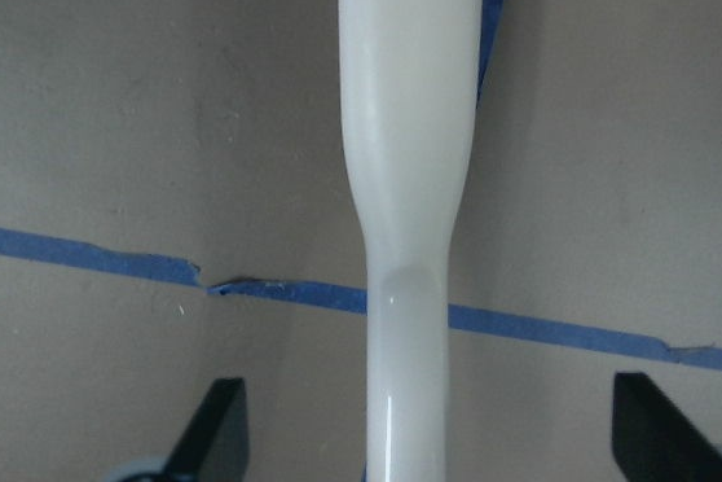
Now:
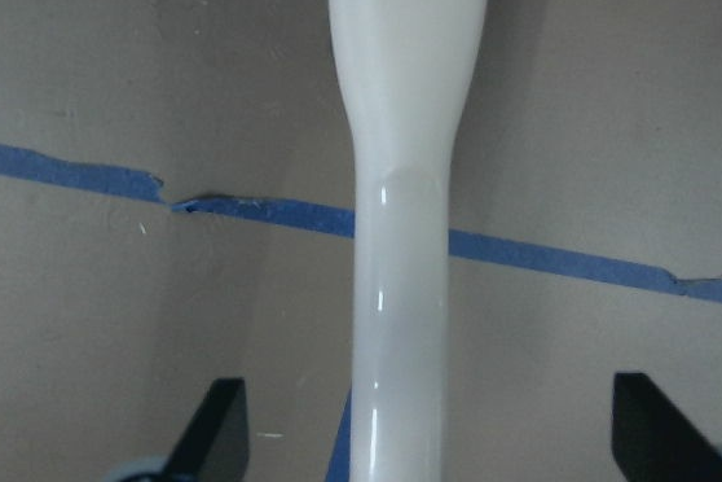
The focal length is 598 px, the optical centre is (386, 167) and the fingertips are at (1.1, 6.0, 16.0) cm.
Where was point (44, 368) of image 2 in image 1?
[92, 436]
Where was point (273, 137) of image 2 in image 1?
[296, 227]
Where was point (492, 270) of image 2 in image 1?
[496, 341]
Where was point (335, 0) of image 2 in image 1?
[346, 112]
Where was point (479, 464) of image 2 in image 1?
out of view
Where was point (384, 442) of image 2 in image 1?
out of view
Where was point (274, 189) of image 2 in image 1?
[297, 273]
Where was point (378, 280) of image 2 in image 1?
[386, 354]
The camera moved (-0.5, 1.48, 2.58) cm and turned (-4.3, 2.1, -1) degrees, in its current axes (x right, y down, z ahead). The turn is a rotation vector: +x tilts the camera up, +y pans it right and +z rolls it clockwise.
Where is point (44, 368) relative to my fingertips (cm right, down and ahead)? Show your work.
Same point in image 1: (92, 436)
Lens distortion: small
With the camera's turn undone = (92, 436) rotated by (4.3, -2.1, 1) degrees = (69, 383)
Shift in x = 69 - 44 = 25 px
Pixels from centre = 69 - 386 = -317 px
Depth = (focal length * move right - pixels from centre * move ahead) / shift = (598 * (-0.5) - (-317) * 2.58) / 25 = (-299 - (-817.86)) / 25 = 518.86 / 25 = 20.8 cm
Right of the camera = (x - centre x) * depth / focal length = (44 - 386) * 20.8 / 598 = -11.9 cm
Down from the camera = (y - centre y) * depth / focal length = (368 - 167) * 20.8 / 598 = 7.0 cm
From the fingertips = (right, down, depth) - fingertips = (-11.9, 7.0, 20.8) - (1.1, 6.0, 16.0) = (-13.0, 1.0, 4.8) cm
Between the fingers? no
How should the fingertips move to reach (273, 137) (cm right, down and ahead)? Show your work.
Same point in image 1: (296, 227)
Lens distortion: small
With the camera's turn undone = (296, 227) rotated by (4.3, -2.1, 1) degrees = (273, 180)
Shift in y = 180 - 137 = 43 px
Pixels from centre = 180 - 167 = 13 px
Depth = (focal length * move down - pixels from centre * move ahead) / shift = (598 * 1.48 - 13 * 2.58) / 43 = (885.04 - 33.54) / 43 = 851.5 / 43 = 19.8 cm
Right of the camera = (x - centre x) * depth / focal length = (273 - 386) * 19.8 / 598 = -3.7 cm
Down from the camera = (y - centre y) * depth / focal length = (137 - 167) * 19.8 / 598 = -1.0 cm
From the fingertips = (right, down, depth) - fingertips = (-3.7, -1.0, 19.8) - (1.1, 6.0, 16.0) = (-4.8, -7.0, 3.8) cm
Between the fingers? no
